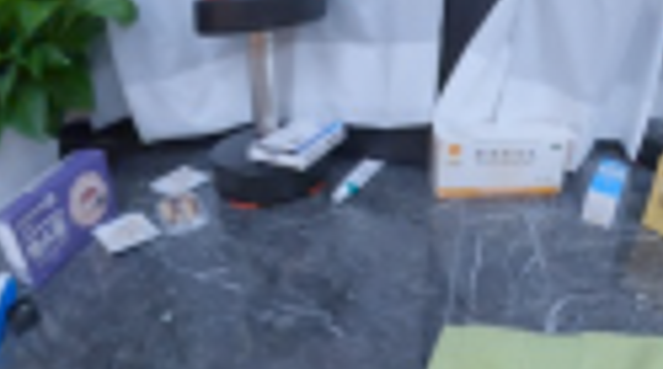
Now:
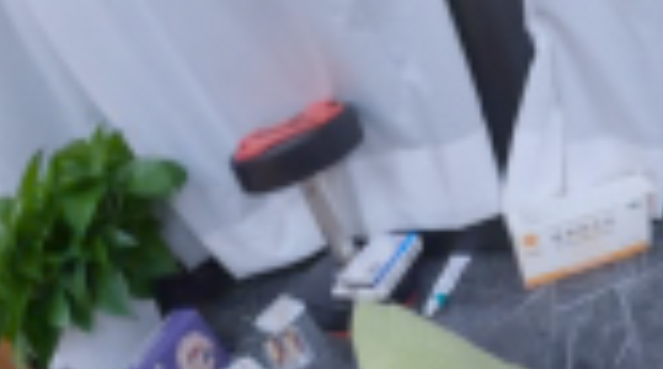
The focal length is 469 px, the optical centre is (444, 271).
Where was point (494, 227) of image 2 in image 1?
[419, 135]
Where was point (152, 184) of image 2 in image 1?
[107, 8]
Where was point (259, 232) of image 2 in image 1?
[184, 93]
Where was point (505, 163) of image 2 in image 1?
[446, 79]
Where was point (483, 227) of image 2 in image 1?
[408, 133]
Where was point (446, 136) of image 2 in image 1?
[403, 36]
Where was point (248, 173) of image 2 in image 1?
[211, 10]
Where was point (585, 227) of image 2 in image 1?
[507, 153]
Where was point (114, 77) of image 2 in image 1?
out of view
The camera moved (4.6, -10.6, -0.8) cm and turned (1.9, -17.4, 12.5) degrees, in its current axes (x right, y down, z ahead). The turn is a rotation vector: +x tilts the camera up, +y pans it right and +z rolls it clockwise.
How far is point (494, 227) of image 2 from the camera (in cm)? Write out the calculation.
Match in image 1: (419, 135)
Lens distortion: small
Without the rotation = (419, 135) rotated by (-1.9, 17.4, -12.5) degrees = (534, 142)
Disparity in y = 142 - 227 = -85 px
Pixels from centre = 142 - 271 = -129 px
Depth = (focal length * move down - pixels from centre * move ahead) / disparity = (469 * (-10.6) - (-129) * (-0.8)) / (-85) = (-4971.4 - 103.2) / (-85) = -5074.6 / (-85) = 59.7 cm
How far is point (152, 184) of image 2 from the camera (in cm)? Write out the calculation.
Match in image 1: (107, 8)
Lens distortion: too large to triangulate
Depth by eye: about 51.4 cm
